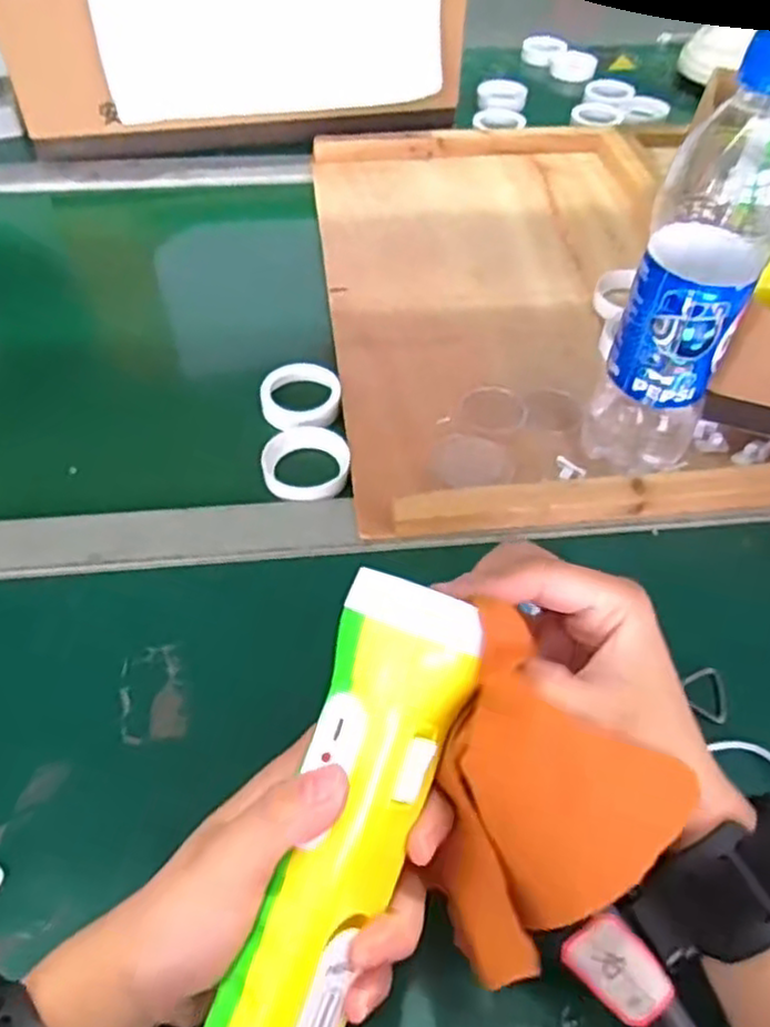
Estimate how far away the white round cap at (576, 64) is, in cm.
89.8
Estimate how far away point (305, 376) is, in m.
0.49
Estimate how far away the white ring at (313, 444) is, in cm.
46.5
